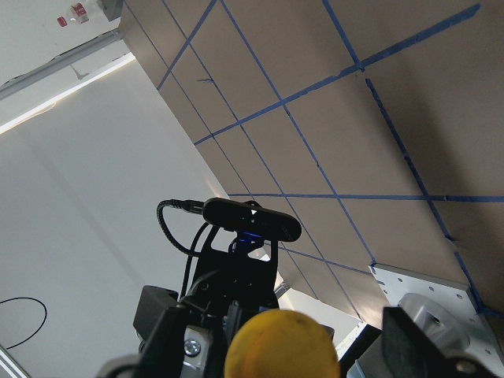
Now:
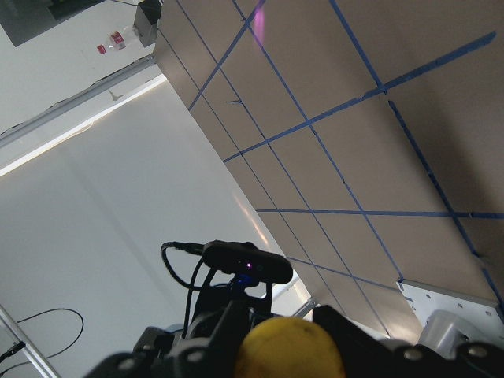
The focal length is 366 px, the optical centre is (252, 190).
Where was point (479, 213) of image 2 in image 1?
[453, 196]
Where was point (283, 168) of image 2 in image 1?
[256, 151]
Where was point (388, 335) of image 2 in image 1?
[360, 318]
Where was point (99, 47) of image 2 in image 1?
[60, 19]
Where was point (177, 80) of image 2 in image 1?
[145, 57]
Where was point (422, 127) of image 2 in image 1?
[399, 107]
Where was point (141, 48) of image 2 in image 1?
[105, 22]
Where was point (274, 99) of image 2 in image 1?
[247, 78]
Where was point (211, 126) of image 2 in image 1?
[181, 107]
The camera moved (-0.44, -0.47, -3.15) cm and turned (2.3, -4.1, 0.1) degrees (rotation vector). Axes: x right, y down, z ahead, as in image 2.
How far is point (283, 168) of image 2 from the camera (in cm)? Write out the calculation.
Same point in image 1: (256, 151)
Lens distortion: small
With the camera's turn undone = (256, 151) rotated by (-2.3, 4.1, -0.1) degrees = (282, 166)
Disparity in y = 166 - 168 = -2 px, too small to triangulate
Depth by eye ~ 102.5 cm
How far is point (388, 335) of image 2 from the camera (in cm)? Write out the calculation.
Same point in image 1: (360, 318)
Lens distortion: small
With the camera's turn undone = (360, 318) rotated by (-2.3, 4.1, -0.1) degrees = (391, 338)
Disparity in x = 391 - 388 = 3 px, too small to triangulate
Depth by eye ~ 111.1 cm
